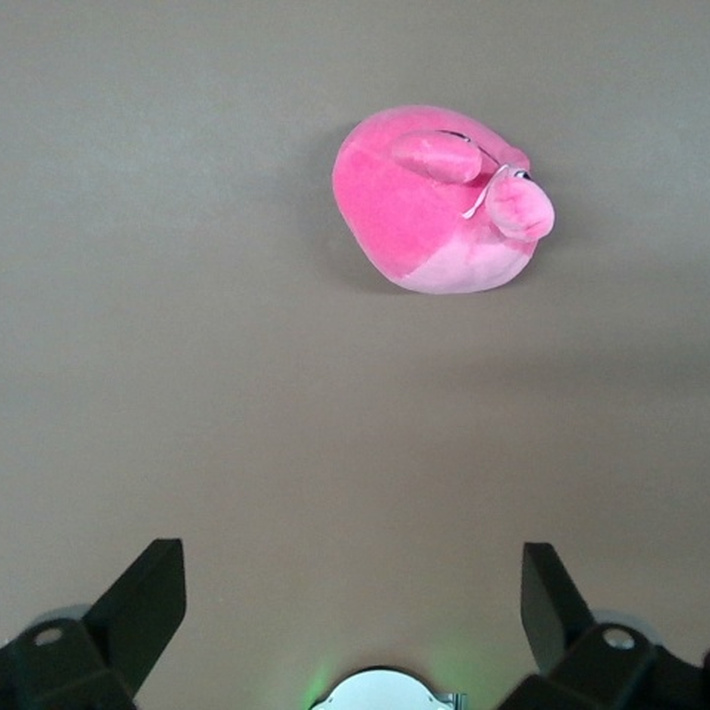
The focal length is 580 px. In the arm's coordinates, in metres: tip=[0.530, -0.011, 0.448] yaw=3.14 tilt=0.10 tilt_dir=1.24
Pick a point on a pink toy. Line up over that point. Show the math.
Pink toy: pixel (440, 203)
Spot straight below the gripper: (394, 344)
Offset right in the image ~ 0.040 m
Offset up in the image ~ 0.128 m
Image right, in the arm's axes = (cos(yaw), sin(yaw)) = (cos(3.14), sin(3.14)) = (-1.000, 0.002)
Image up, in the arm's axes = (-sin(yaw), cos(yaw)) = (-0.002, -1.000)
Move = offset right * image right + offset up * image up = 0.040 * (-1.000, 0.002) + 0.128 * (-0.002, -1.000) = (-0.040, -0.128) m
Goal = tip + move = (0.530, -0.011) + (-0.040, -0.128) = (0.490, -0.139) m
Distance to move = sqrt((-0.040)**2 + (-0.128)**2) = 0.134 m
Already lined up (within 0.02 m)? 0.134 >= 0.02, so no
